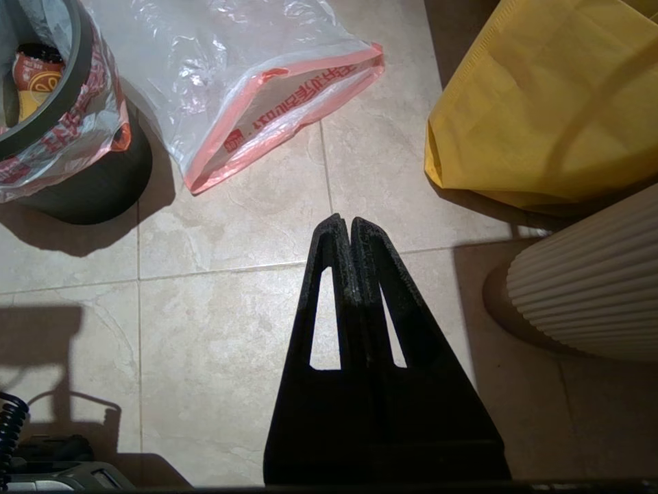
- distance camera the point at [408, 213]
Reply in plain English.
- It's roughly 70.1 cm from the lens.
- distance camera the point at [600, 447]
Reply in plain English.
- It's roughly 63.6 cm from the lens.
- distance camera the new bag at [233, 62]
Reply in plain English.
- It's roughly 64.8 cm from the lens.
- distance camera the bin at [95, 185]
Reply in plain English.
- It's roughly 57.3 cm from the lens.
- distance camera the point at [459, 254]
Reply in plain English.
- It's roughly 69.1 cm from the lens.
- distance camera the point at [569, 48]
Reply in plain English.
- It's roughly 42.3 cm from the lens.
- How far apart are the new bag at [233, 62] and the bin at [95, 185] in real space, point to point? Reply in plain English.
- I get 26.5 cm.
